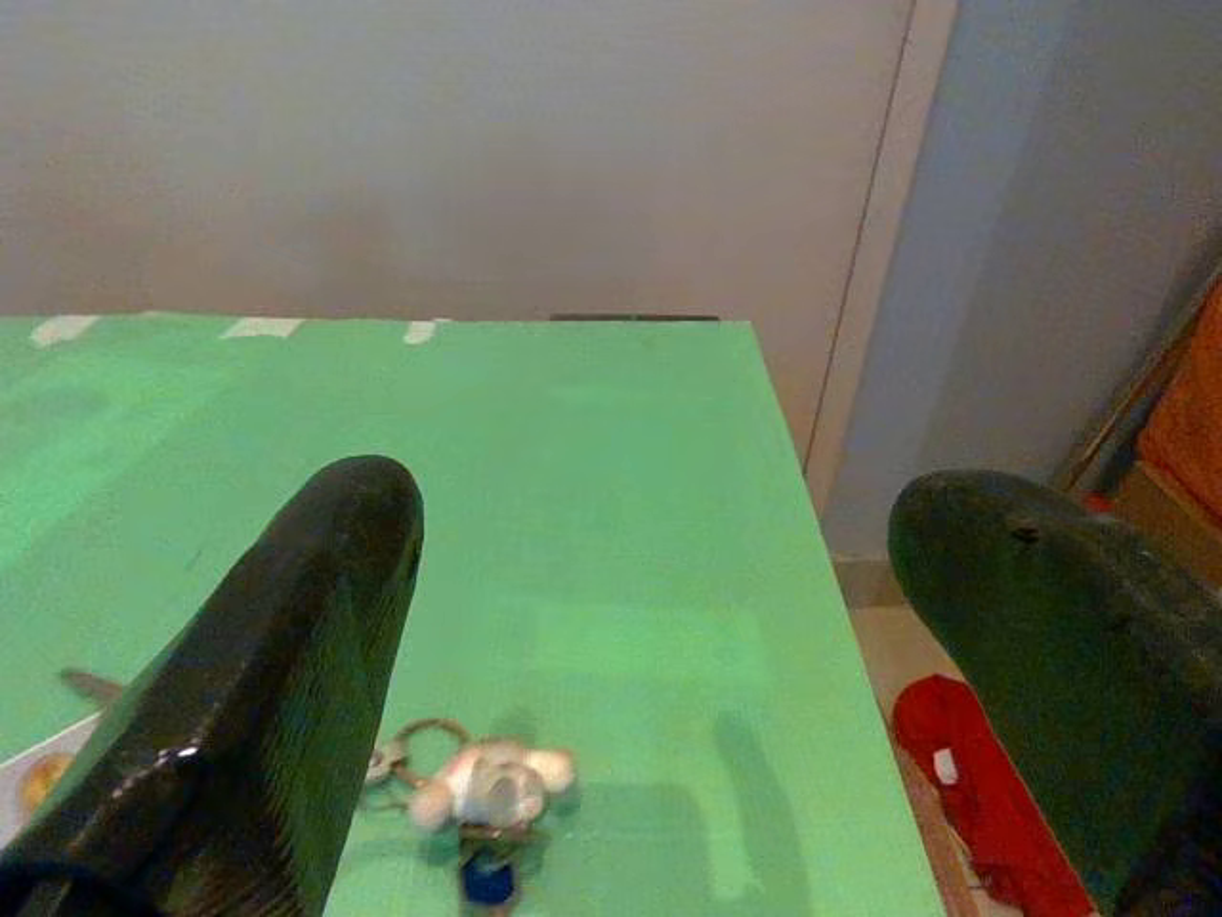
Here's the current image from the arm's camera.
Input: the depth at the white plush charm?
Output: Around 22.9 cm.
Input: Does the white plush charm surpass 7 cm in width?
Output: No
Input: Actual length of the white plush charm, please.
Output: About 4.9 cm, I think.
